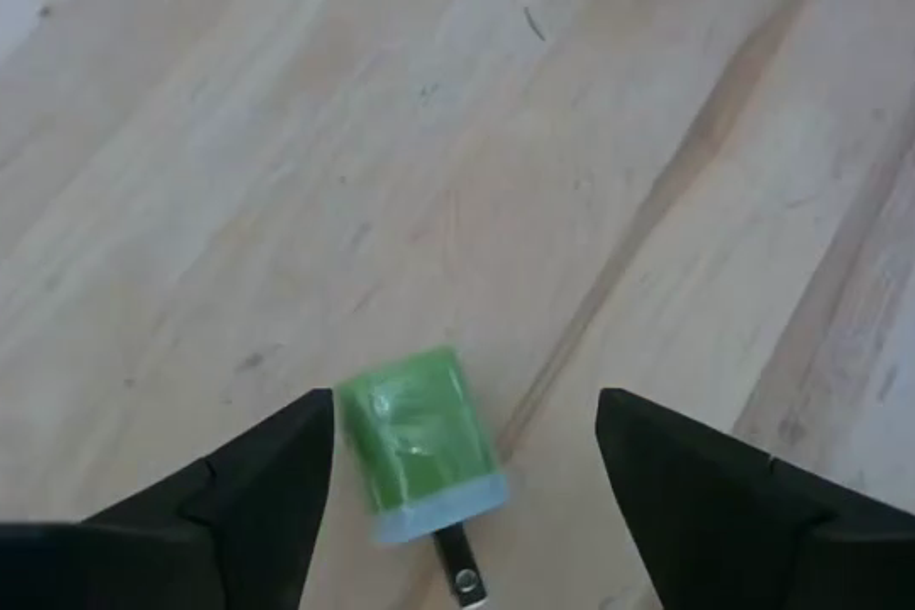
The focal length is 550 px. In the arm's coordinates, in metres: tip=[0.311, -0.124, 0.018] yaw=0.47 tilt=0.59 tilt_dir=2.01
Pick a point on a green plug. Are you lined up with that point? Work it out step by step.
Green plug: at (412, 444)
Where the gripper would land: (463, 406)
Offset right in the picture: about -0.010 m
Offset up in the picture: about -0.007 m
Picture right, in the arm's axes = (cos(yaw), sin(yaw)) = (cos(0.47), sin(0.47)) = (0.892, 0.453)
Picture up, in the arm's axes = (-sin(yaw), cos(yaw)) = (-0.453, 0.892)
Move = offset right * picture right + offset up * picture up = -0.010 * (0.892, 0.453) + (-0.007) * (-0.453, 0.892) = (-0.006, -0.011) m
Target = tip + move = (0.311, -0.124) + (-0.006, -0.011) = (0.305, -0.135) m
Length of the move = sqrt((-0.006)^2 + (-0.011)^2) = 0.013 m
Lined up (within 0.02 m)? 0.013 < 0.02, so yes
